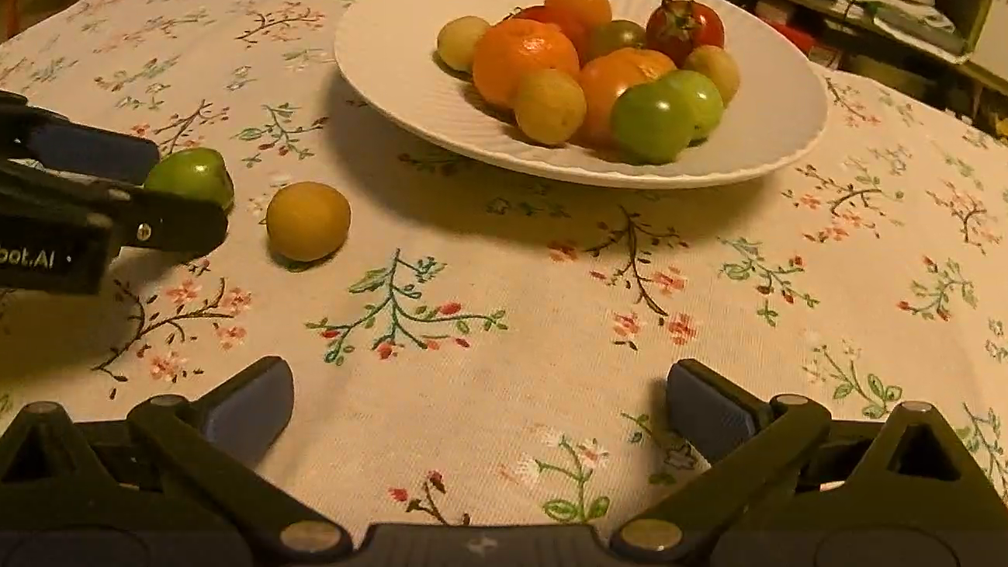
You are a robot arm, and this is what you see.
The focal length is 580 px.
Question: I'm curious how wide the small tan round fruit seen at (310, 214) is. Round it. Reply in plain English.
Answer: About 3 centimeters.

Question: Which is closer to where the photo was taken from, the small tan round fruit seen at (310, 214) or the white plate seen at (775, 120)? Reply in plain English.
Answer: The small tan round fruit is closer.

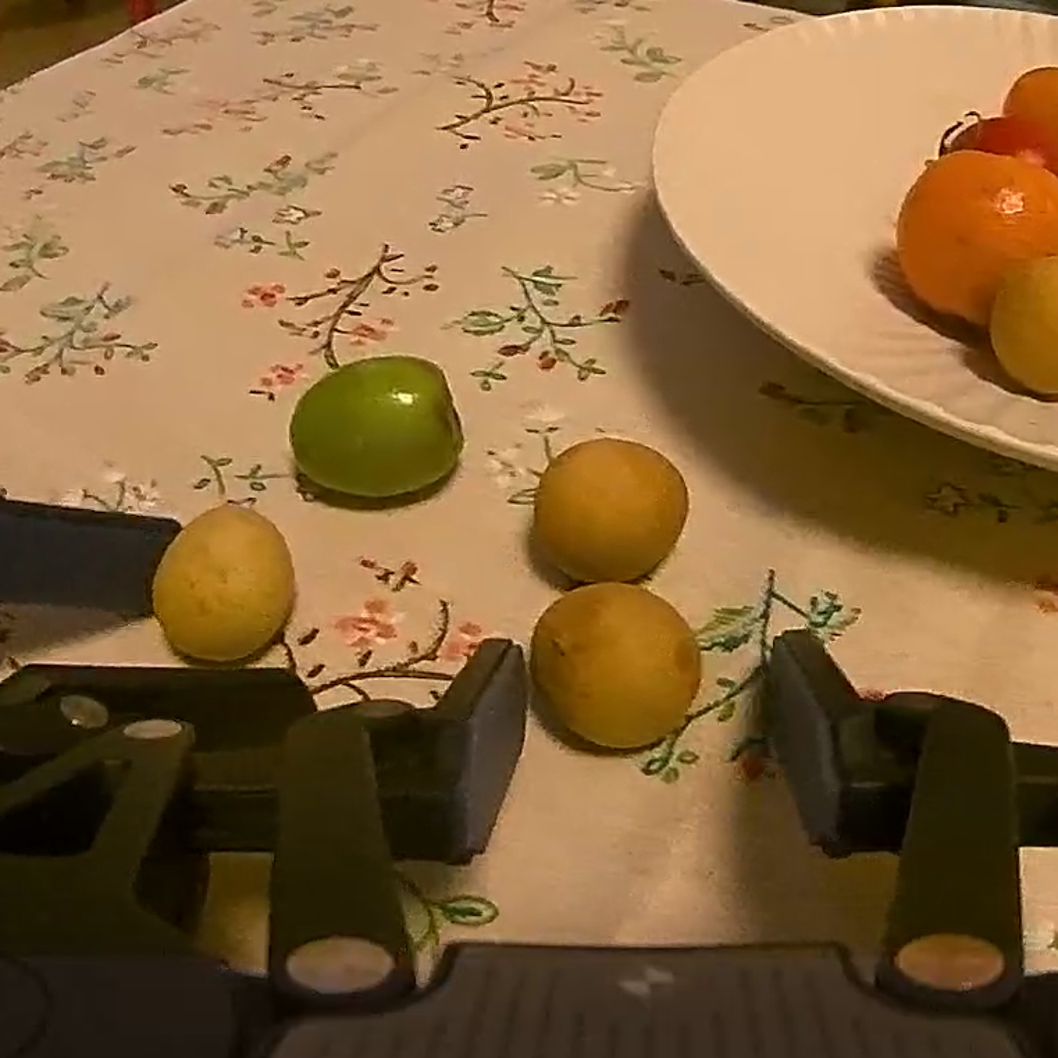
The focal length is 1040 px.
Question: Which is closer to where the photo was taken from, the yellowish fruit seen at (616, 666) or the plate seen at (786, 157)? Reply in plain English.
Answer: The yellowish fruit is closer.

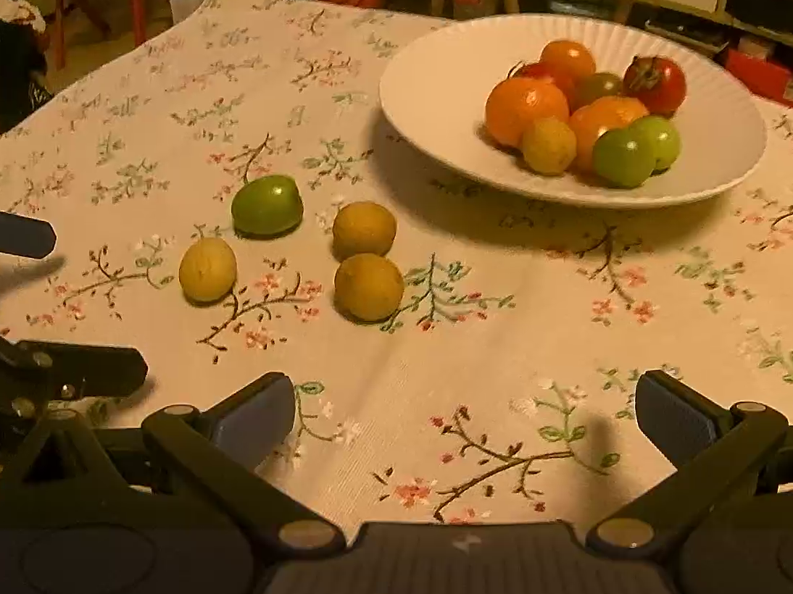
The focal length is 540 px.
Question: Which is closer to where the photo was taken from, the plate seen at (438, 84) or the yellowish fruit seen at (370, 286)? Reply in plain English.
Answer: The yellowish fruit is closer.

